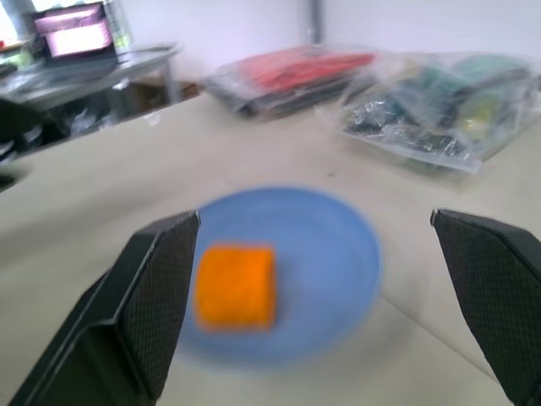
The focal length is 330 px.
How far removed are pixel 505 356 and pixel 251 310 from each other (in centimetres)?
17.9

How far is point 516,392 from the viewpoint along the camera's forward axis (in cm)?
6.7

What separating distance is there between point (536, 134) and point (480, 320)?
47.5 centimetres

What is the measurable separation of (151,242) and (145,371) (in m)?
0.03

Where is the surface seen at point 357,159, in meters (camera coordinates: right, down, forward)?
(0.123, -0.058, 0.448)

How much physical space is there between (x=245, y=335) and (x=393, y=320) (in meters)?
0.11

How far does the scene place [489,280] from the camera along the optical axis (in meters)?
0.07

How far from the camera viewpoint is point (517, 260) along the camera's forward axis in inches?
2.59

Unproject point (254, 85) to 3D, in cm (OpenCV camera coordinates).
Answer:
(-2.1, -21.0, 59.8)

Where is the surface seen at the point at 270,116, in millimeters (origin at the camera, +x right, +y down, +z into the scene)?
(6, -151, 583)

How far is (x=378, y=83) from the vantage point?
45.1cm

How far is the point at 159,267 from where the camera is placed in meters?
0.07

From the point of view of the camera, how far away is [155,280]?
6.9 centimetres

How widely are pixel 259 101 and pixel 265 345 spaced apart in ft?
1.45

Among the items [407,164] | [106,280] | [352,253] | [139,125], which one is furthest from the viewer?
[139,125]

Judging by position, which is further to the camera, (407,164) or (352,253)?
(407,164)

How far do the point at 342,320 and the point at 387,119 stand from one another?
0.27m

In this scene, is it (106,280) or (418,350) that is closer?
(106,280)

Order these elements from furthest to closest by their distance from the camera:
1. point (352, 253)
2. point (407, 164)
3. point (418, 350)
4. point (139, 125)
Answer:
point (139, 125) > point (407, 164) > point (352, 253) > point (418, 350)

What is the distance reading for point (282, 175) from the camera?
43.2 cm

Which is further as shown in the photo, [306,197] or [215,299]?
[306,197]

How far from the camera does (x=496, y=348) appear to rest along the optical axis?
7.3 cm

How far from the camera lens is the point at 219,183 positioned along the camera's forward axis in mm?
427
